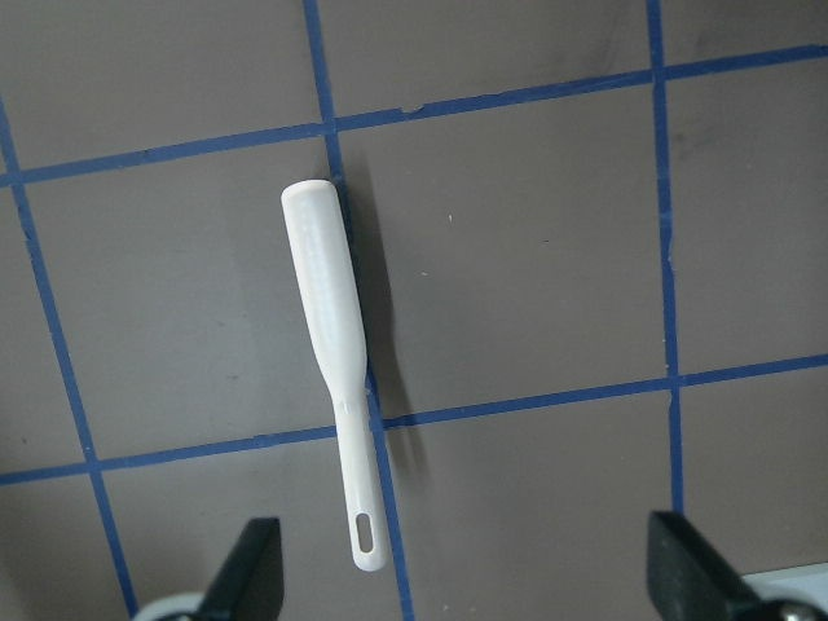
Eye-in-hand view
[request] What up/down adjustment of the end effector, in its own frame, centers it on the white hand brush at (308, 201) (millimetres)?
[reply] You'd move 109 millimetres up.
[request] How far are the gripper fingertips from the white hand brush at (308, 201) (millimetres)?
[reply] Looks like 288 millimetres.
